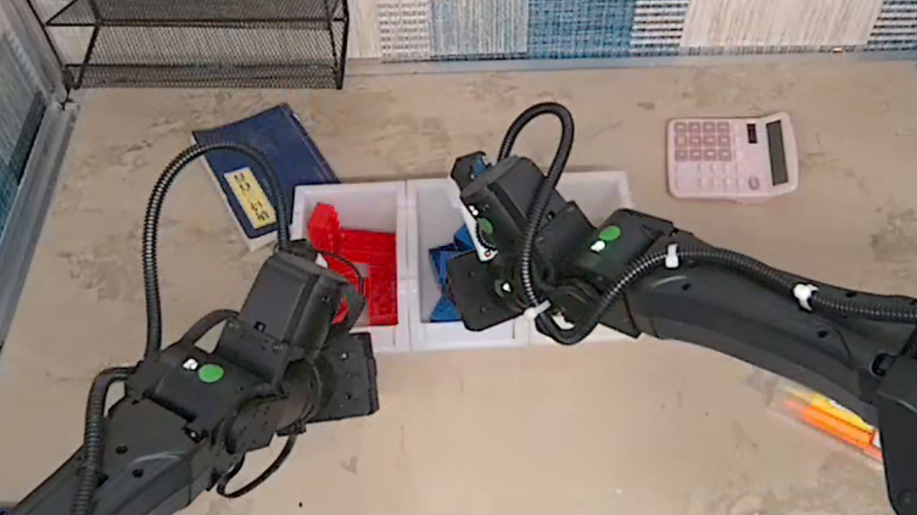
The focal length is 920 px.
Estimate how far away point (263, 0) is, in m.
1.180
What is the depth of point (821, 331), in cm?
52.9
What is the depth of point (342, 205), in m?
1.015
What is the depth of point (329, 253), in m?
1.014
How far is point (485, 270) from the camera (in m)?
0.796
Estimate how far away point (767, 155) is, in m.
1.089
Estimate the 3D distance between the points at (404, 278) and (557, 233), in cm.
28.4
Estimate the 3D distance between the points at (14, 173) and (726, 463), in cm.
90.4
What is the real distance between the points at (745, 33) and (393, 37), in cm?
47.5
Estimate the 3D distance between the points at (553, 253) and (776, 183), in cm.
48.4
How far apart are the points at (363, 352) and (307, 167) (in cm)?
39.4
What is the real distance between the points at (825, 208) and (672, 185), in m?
0.180
